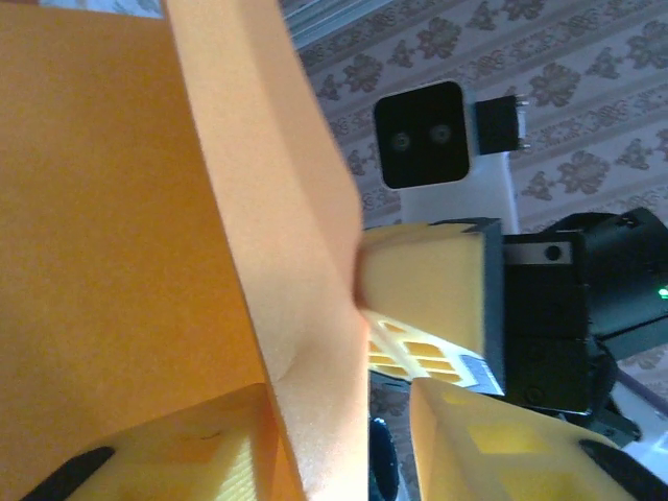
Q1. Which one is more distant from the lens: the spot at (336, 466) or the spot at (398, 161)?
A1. The spot at (398, 161)

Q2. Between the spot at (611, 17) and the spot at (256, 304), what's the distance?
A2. Roughly 28.4 inches

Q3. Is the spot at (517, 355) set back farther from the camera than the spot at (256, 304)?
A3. Yes

